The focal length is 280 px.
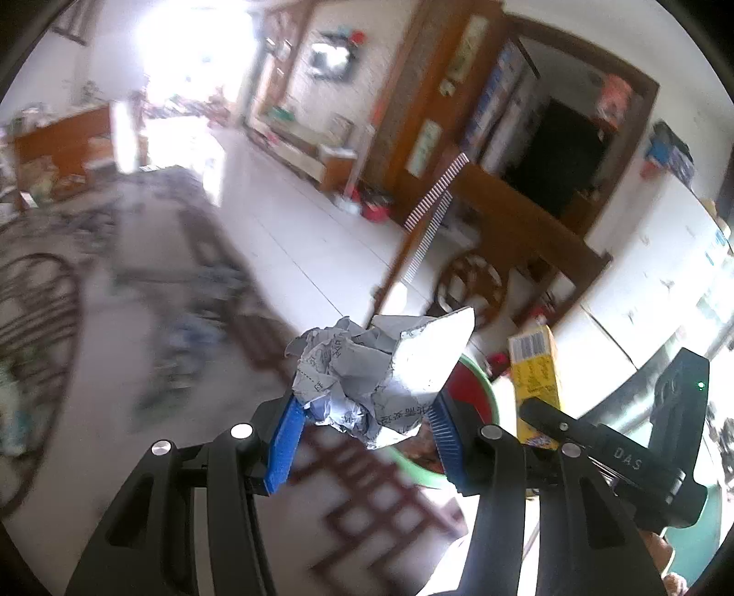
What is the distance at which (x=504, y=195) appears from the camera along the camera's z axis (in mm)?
488

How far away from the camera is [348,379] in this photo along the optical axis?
0.325 feet

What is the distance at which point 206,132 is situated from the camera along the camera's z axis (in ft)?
10.020

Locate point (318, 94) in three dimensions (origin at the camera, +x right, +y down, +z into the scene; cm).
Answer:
(-55.2, -245.2, 250.1)

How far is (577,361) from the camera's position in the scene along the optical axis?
1.146 m

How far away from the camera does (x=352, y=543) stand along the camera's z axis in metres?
0.162

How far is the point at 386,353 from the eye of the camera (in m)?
0.100

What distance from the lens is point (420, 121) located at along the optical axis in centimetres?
186.9

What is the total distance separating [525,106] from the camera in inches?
81.73

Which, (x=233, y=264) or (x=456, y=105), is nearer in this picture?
(x=233, y=264)

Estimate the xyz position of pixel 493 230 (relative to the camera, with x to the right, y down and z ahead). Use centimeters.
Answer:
(25.9, -16.1, 52.2)

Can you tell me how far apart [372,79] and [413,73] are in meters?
0.537

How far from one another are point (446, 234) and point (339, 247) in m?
1.270

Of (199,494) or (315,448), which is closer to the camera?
(199,494)

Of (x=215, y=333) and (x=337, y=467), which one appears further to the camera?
(x=215, y=333)

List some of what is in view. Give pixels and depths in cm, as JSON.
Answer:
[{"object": "crumpled paper ball", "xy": [376, 372], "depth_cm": 9.7}, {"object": "patterned table", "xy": [358, 518], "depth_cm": 17.9}]

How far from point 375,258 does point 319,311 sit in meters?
0.680

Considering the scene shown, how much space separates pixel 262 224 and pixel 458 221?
2.026 meters
